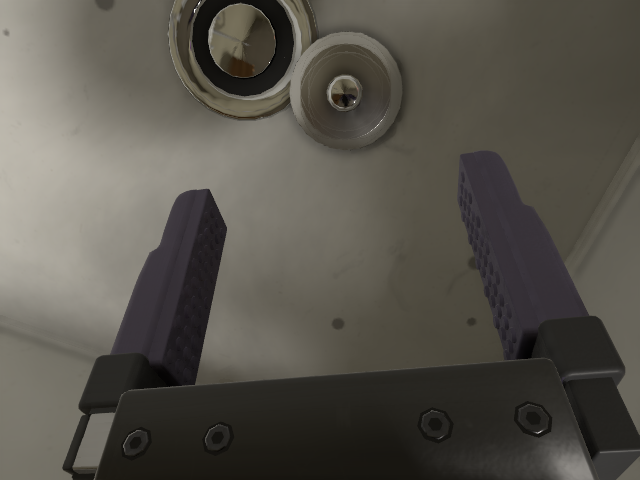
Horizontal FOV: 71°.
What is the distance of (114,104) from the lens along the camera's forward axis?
288 millimetres

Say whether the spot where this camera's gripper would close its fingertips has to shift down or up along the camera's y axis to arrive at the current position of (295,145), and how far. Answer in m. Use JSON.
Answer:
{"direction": "up", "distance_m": 0.047}

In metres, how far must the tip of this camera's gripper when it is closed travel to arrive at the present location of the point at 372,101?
0.156

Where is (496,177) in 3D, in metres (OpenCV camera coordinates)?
(0.043, -0.015, 0.109)

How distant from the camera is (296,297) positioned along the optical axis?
1.054 ft

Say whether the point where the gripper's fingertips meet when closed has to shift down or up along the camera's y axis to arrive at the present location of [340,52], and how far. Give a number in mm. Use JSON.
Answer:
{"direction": "up", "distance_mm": 95}

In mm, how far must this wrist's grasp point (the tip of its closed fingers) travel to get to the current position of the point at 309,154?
164

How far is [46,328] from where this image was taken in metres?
0.347

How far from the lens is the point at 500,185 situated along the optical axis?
0.351ft

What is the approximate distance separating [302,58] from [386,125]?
6.3cm

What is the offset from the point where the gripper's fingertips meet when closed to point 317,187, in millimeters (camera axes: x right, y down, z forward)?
(-6, -21, 165)

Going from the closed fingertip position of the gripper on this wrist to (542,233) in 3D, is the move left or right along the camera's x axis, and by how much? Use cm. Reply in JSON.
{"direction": "right", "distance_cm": 4.3}

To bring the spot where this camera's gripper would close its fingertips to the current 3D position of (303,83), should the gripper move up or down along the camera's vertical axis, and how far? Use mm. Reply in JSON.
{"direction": "up", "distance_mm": 80}

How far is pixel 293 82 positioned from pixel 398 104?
6.4 centimetres

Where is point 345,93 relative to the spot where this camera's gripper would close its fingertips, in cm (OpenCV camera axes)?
(1.0, -6.7, 11.9)

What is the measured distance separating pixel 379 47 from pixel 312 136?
0.064 meters

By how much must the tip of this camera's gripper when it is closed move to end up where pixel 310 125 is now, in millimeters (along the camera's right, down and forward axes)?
(-10, -57, 146)

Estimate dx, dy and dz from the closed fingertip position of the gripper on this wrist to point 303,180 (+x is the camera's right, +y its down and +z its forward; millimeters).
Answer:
(-15, -25, 164)

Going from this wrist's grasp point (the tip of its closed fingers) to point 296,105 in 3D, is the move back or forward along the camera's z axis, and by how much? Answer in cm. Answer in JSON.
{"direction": "forward", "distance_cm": 14.4}

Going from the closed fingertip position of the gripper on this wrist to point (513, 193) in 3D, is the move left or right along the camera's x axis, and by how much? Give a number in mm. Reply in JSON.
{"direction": "right", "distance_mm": 41}
